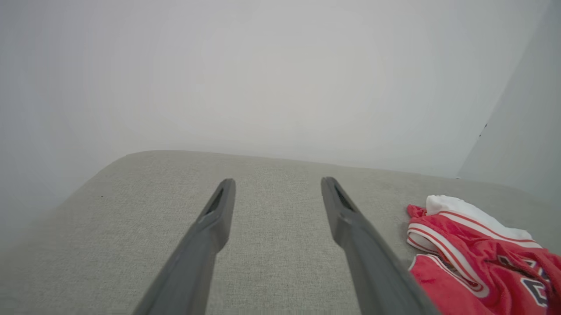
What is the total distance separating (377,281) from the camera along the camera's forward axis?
5.9 centimetres

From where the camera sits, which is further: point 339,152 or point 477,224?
point 339,152

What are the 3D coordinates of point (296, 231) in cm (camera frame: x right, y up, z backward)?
(2.2, -8.9, -30.0)

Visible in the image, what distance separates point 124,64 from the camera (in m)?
0.532

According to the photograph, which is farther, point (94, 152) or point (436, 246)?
point (94, 152)

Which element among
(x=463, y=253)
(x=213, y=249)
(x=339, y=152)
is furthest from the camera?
(x=339, y=152)

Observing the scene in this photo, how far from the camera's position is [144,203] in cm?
32.2

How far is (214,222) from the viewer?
3.13 inches

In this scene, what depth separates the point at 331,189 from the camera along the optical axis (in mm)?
95

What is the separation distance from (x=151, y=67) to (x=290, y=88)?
0.362 metres

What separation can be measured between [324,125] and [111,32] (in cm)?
59.9

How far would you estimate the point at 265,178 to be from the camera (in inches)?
16.18

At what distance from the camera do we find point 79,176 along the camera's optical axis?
0.670 m

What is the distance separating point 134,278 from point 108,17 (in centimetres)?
60.2

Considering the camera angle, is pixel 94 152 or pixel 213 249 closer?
pixel 213 249

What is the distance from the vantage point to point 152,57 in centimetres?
52.9

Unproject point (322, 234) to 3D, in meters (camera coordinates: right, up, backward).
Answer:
(0.060, -0.093, -0.299)

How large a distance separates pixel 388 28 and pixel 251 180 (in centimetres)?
52.7

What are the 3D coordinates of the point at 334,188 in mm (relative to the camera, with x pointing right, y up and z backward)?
(24, -9, -95)

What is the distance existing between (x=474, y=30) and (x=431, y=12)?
0.146 metres

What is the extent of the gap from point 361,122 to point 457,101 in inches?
12.27

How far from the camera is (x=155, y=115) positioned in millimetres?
594

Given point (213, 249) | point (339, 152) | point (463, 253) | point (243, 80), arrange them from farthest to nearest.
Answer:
1. point (339, 152)
2. point (243, 80)
3. point (463, 253)
4. point (213, 249)
